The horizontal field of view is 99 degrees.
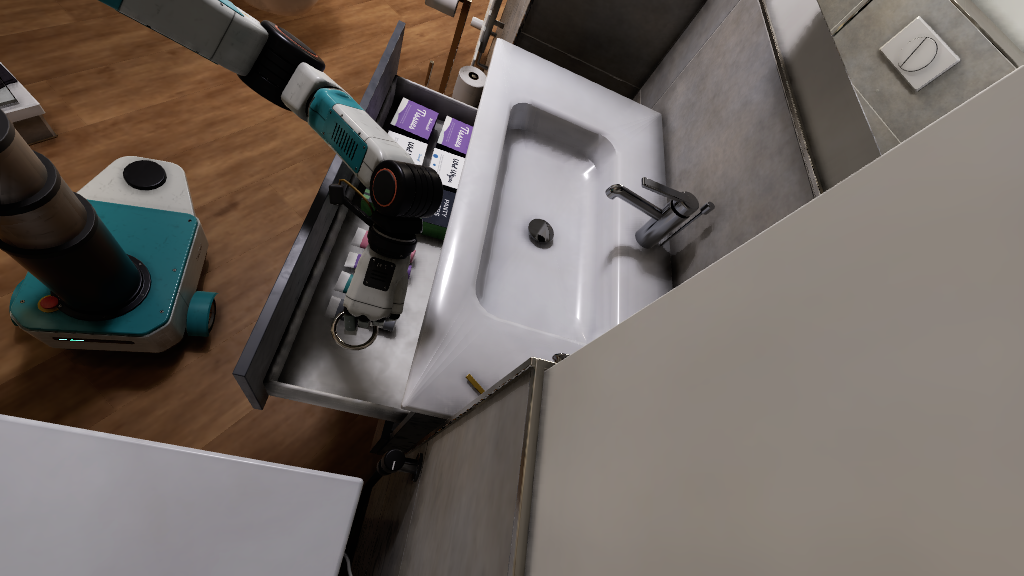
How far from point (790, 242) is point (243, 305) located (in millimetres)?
1612

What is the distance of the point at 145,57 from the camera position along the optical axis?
66.73 inches

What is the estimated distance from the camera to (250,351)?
24.84 inches

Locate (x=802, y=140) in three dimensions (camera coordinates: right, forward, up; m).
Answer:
(0.469, 0.709, 0.238)

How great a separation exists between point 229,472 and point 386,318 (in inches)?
10.74

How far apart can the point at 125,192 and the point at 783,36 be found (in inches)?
66.37

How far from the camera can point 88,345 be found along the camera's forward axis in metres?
1.146

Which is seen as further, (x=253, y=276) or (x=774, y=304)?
(x=253, y=276)

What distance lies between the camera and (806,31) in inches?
30.92

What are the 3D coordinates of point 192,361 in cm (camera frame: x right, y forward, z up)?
(-96.0, 131.8, -22.1)

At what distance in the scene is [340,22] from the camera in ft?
7.097

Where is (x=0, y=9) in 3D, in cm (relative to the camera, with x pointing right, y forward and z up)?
(-182.8, 156.8, 99.6)

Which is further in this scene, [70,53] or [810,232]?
[70,53]

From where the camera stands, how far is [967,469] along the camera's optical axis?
10.0cm

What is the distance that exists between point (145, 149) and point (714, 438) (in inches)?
79.17

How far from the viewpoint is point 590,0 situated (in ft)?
3.891

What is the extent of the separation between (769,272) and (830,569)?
0.098m

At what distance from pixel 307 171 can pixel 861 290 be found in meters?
1.905

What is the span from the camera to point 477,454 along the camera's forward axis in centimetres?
42.9

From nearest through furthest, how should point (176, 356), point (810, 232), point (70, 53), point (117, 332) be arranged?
point (810, 232), point (117, 332), point (176, 356), point (70, 53)

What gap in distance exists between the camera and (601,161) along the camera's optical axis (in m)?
1.093

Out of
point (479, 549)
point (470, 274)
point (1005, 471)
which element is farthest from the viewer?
point (470, 274)

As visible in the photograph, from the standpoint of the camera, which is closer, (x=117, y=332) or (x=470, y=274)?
(x=470, y=274)
